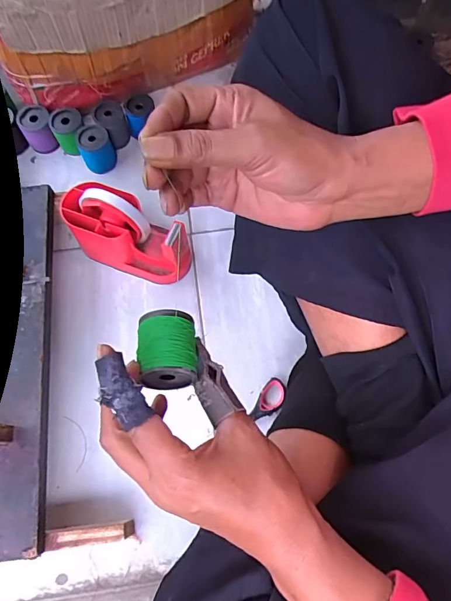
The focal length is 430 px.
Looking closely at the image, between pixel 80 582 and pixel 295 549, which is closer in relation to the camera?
pixel 295 549

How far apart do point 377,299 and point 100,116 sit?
0.45 metres

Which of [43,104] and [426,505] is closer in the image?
[426,505]

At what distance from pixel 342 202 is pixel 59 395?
385 millimetres

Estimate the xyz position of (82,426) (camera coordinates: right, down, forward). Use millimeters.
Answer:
(-165, 145, 490)

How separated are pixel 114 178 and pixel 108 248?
5.78 inches

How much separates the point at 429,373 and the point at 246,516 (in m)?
0.22

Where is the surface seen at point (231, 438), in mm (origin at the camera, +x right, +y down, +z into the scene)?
(4, 94, 290)

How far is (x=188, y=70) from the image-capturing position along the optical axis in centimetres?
64.5

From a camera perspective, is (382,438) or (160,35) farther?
(160,35)

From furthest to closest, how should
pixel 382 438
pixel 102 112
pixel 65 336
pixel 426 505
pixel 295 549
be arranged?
pixel 102 112 > pixel 65 336 > pixel 382 438 > pixel 426 505 > pixel 295 549

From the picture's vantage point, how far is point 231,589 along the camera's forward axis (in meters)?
0.30

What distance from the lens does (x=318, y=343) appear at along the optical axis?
0.43 meters

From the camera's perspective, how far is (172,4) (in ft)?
1.70

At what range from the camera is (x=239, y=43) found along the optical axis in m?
0.66

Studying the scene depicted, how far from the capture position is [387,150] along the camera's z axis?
295 millimetres

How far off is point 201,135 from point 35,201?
33.6cm

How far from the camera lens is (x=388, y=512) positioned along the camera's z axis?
328 mm

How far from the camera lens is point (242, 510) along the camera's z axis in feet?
0.88

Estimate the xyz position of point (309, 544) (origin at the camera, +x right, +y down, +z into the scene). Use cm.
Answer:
(5.3, 15.2, 26.6)

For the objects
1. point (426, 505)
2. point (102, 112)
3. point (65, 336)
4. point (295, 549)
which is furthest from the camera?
point (102, 112)

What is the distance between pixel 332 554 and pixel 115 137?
0.56m

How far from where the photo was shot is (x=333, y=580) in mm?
257
